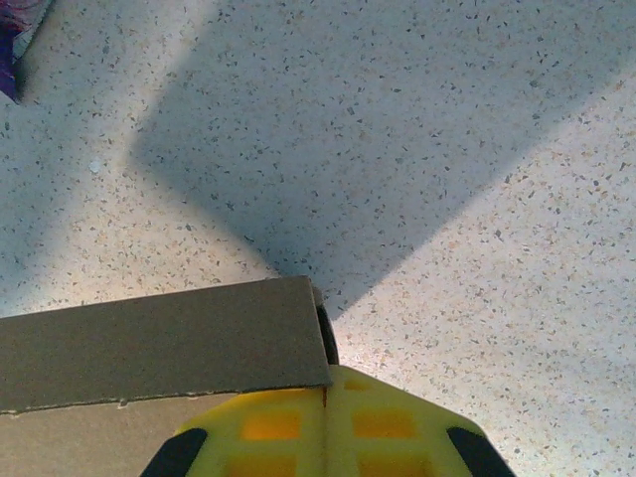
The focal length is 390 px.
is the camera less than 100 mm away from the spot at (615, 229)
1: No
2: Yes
1
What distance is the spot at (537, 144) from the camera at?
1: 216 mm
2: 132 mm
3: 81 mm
1
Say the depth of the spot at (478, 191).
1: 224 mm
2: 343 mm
1
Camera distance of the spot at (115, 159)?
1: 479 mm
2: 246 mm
2
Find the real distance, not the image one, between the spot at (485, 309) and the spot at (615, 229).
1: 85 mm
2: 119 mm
1
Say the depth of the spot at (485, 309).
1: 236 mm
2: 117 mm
1
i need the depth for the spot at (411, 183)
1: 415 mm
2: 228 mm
2
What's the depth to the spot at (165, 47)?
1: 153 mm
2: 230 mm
2
